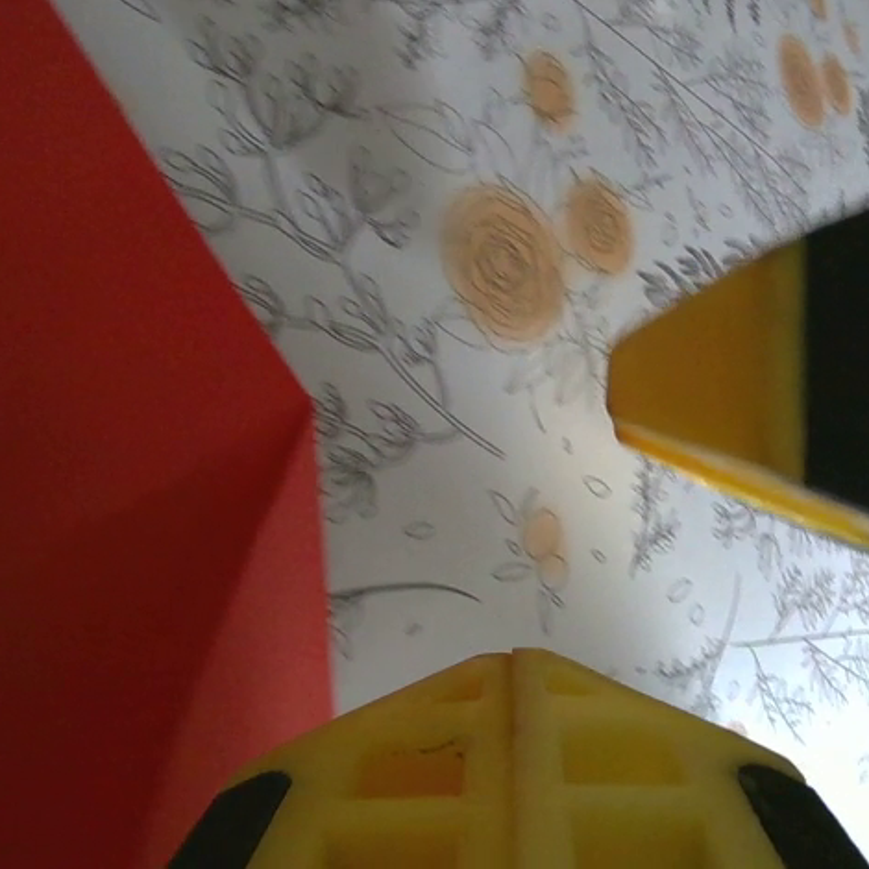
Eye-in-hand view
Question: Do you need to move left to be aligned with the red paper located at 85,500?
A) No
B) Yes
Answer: B

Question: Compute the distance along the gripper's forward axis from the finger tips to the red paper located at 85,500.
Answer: 1.8 cm

